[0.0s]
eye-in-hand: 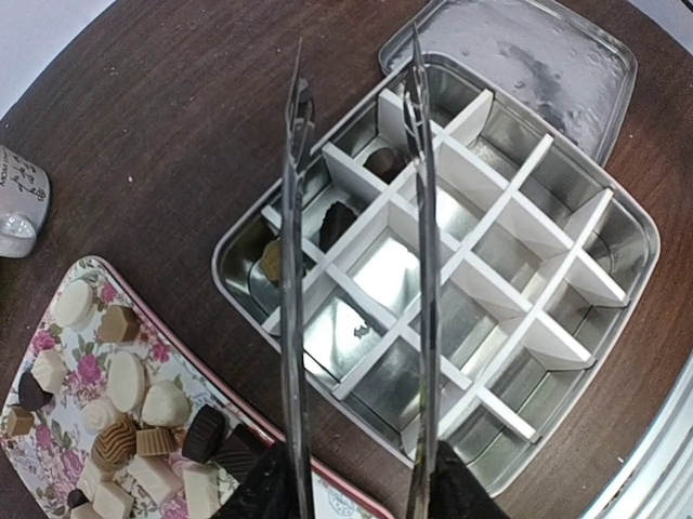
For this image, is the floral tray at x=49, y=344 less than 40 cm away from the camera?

Yes.

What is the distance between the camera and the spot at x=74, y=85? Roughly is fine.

28 cm.

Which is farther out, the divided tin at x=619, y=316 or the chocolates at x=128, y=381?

The chocolates.

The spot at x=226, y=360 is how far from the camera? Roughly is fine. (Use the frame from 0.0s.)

22 cm.

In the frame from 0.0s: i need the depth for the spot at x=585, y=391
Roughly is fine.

19 cm.

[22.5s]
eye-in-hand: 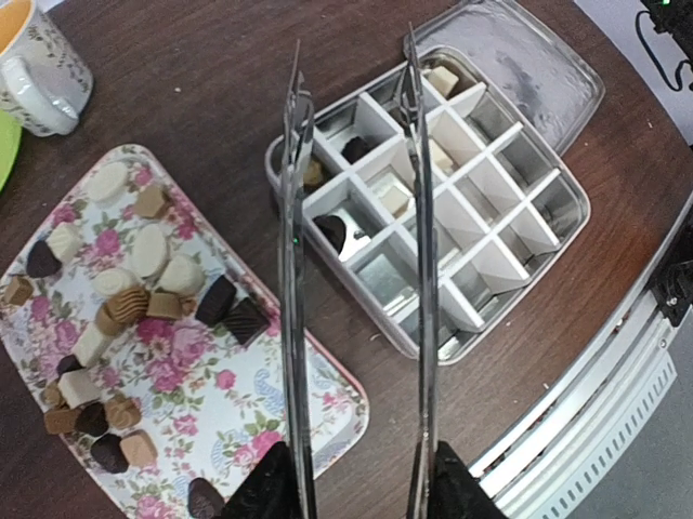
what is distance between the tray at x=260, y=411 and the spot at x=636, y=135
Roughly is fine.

49 cm.

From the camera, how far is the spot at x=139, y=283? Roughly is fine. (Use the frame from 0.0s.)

23 cm.

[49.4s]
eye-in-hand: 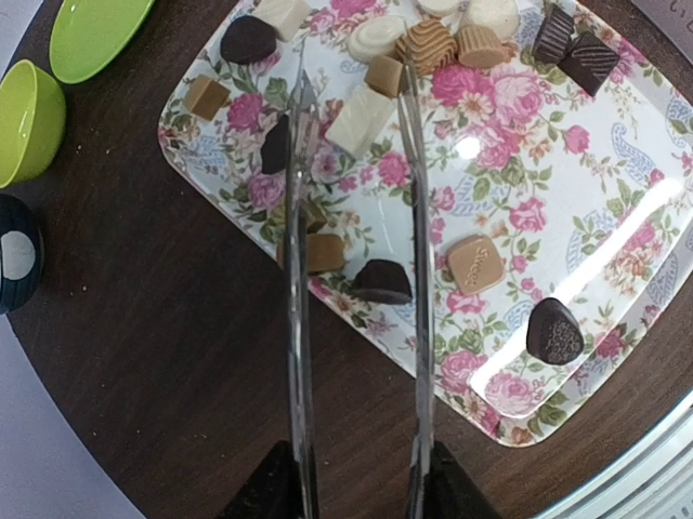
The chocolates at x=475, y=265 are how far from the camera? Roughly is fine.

17 cm.

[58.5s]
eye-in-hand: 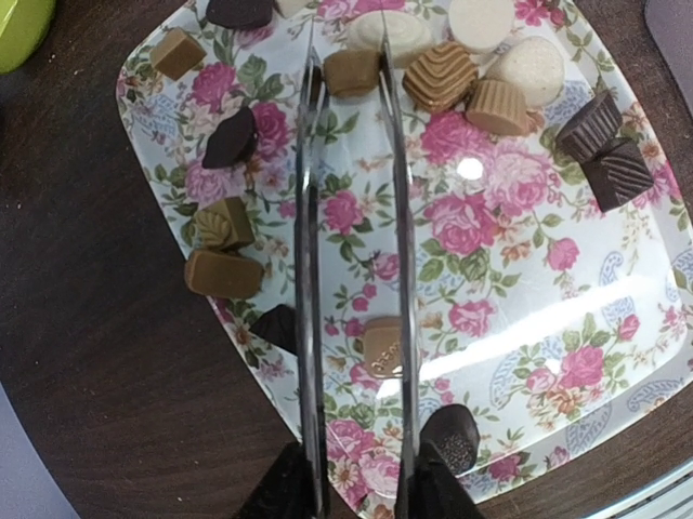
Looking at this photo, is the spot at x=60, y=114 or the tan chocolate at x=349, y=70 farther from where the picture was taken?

The spot at x=60, y=114.

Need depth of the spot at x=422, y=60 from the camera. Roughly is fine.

12 cm.

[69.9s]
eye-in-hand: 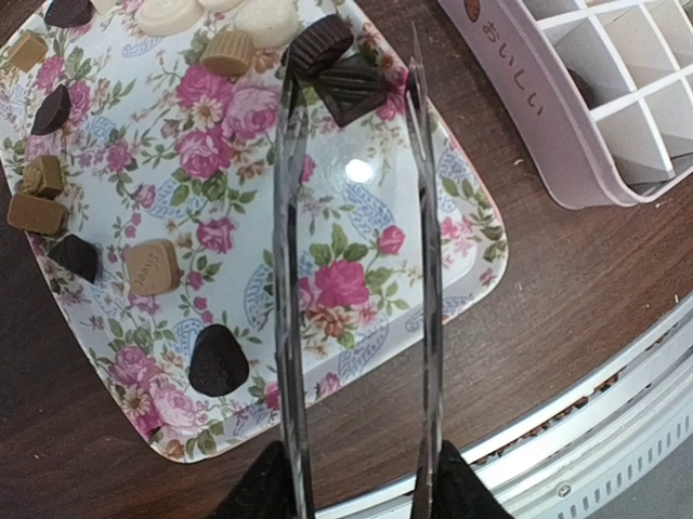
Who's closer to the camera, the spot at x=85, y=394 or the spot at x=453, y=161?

The spot at x=453, y=161.

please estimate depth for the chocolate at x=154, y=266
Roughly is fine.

16 cm.

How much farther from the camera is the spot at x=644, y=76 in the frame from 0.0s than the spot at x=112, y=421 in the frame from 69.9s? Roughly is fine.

6 cm.

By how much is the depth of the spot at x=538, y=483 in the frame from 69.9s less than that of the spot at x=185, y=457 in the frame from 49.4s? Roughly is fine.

6 cm.

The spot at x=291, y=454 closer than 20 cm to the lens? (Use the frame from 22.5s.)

Yes.

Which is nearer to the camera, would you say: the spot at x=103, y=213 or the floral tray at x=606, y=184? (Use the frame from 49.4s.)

The floral tray at x=606, y=184.

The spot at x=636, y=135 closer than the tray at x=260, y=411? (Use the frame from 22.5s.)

No.

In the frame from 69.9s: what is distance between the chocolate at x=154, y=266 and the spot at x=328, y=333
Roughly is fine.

9 cm.

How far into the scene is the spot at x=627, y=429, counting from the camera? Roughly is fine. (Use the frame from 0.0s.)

19 cm.

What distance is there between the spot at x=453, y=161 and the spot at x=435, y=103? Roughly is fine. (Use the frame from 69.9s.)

4 cm.

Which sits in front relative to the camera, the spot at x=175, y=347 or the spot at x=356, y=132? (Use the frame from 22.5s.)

The spot at x=175, y=347.

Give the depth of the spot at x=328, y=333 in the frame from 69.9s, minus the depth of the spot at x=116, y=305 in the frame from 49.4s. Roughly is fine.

-7 cm.

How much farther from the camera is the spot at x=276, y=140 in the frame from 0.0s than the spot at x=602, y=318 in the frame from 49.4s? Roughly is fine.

8 cm.

